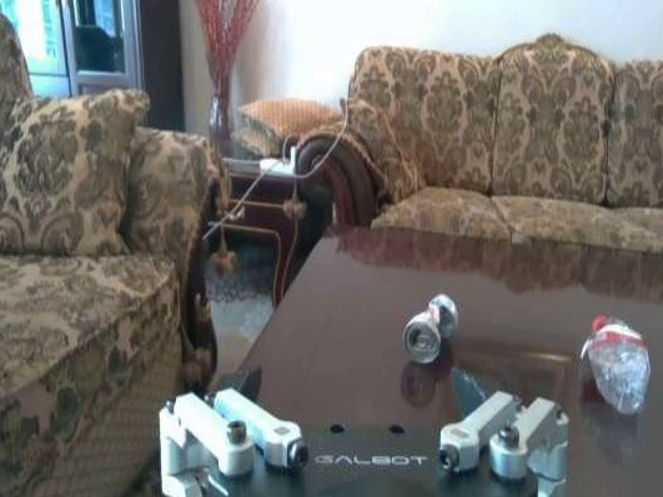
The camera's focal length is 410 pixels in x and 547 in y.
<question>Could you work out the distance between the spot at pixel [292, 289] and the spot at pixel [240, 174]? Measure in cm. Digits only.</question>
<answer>107.3</answer>
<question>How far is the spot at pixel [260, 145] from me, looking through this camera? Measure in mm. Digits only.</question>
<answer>1987</answer>
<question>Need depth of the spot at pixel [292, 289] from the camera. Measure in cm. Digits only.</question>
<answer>78.6</answer>
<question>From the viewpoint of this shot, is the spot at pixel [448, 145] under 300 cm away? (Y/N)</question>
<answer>Y</answer>
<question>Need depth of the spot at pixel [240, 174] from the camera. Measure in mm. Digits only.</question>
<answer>1764</answer>
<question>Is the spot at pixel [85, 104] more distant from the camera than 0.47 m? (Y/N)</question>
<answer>Y</answer>
